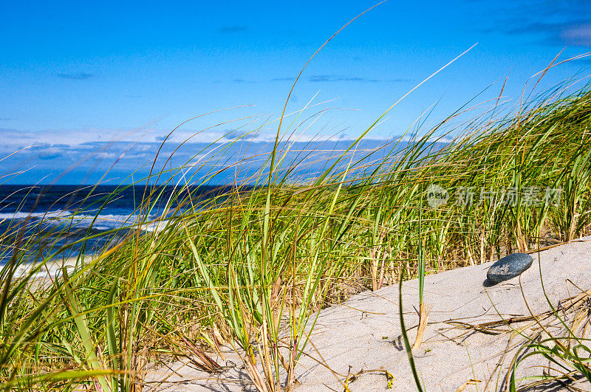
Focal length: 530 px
Input: The gray stone at (509, 267) length?
A: 17.9 cm
B: 9.5 cm
C: 33.7 cm
Output: B
